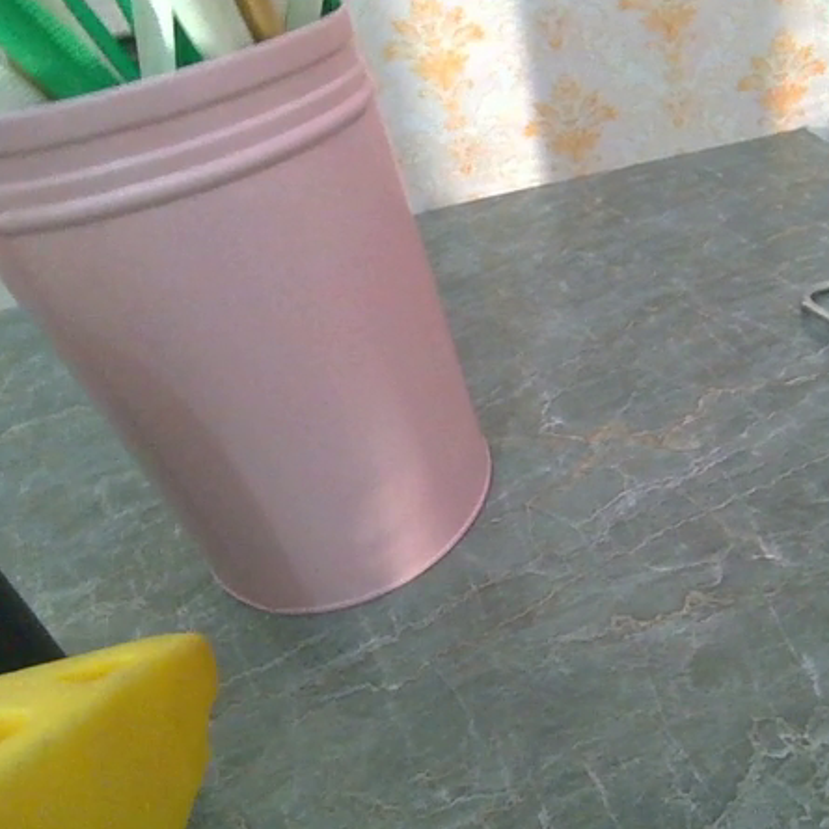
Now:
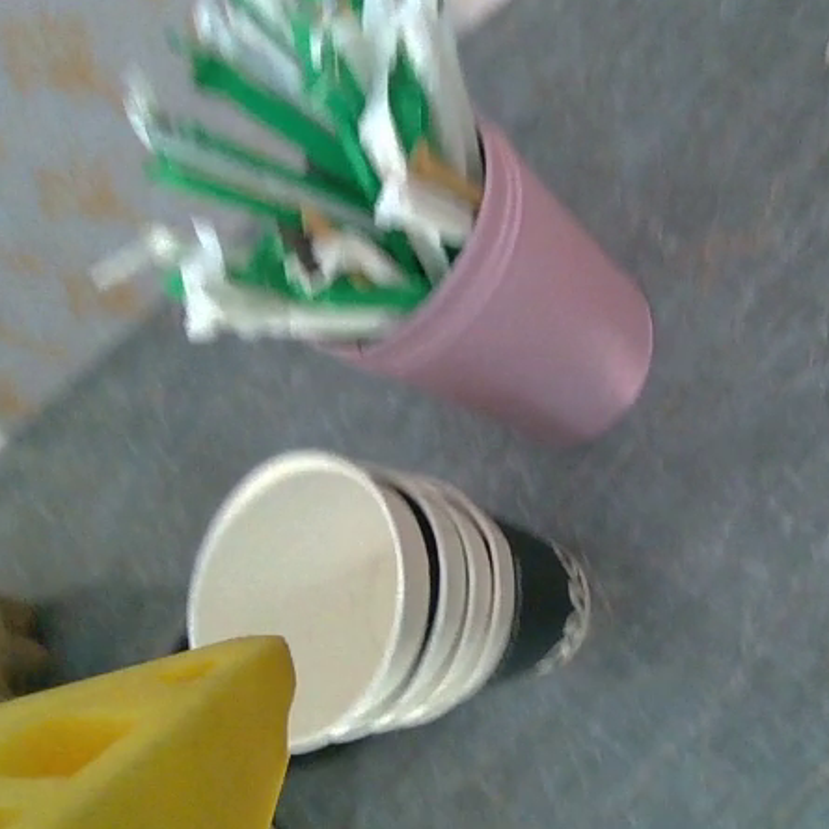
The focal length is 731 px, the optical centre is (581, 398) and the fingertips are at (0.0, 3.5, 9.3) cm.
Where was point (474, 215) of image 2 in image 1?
[249, 40]
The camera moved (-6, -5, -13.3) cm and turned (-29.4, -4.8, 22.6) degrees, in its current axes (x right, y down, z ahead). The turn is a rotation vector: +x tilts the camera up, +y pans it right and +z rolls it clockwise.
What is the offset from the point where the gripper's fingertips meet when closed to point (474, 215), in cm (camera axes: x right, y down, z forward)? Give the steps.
In image 1: (249, 40)
Lens distortion: small
With the camera's turn undone = (249, 40) rotated by (29.4, 4.8, -22.6) degrees = (-54, -337)
Parallax in y = -337 - 215 = -552 px
Pixels from centre = -337 - 398 = -735 px
Depth = (focal length × move down - pixels from centre × move ahead) / parallax = (731 × (-5) - (-735) × (-13.3)) / (-552) = (-3655 - 9775.5) / (-552) = -13430.5 / (-552) = 24.3 cm
Right of the camera = (x - centre x) × depth / focal length = (474 - 581) × 24.3 / 731 = -3.6 cm
Down from the camera = (y - centre y) × depth / focal length = (215 - 398) × 24.3 / 731 = -6.1 cm
From the fingertips = (right, down, depth) - fingertips = (-3.6, -6.1, 24.3) - (0.0, 3.5, 9.3) = (-3.6, -9.6, 15.0) cm
Is that point where the fingertips would close? no
